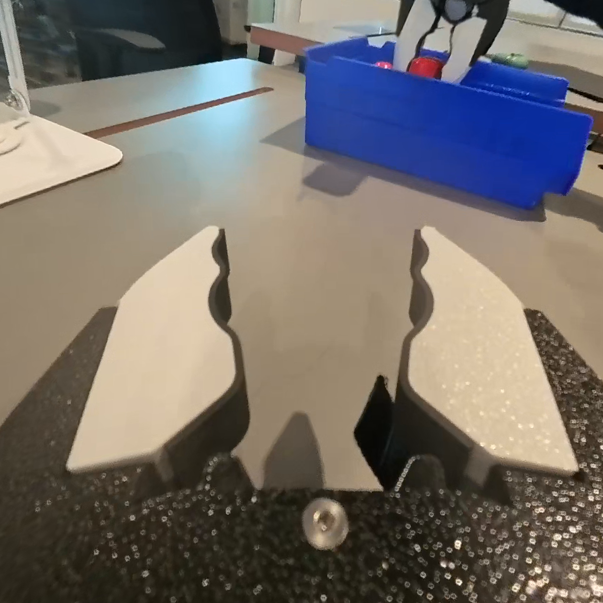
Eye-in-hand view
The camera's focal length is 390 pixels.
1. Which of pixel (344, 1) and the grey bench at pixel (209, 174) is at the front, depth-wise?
the grey bench at pixel (209, 174)
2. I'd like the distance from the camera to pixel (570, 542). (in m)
approx. 0.054 meters
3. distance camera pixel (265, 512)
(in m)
approx. 0.055 meters
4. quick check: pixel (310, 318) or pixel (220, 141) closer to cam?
pixel (310, 318)
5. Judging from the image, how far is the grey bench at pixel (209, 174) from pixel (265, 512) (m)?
approx. 0.352 meters
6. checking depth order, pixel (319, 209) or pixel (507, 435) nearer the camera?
pixel (507, 435)
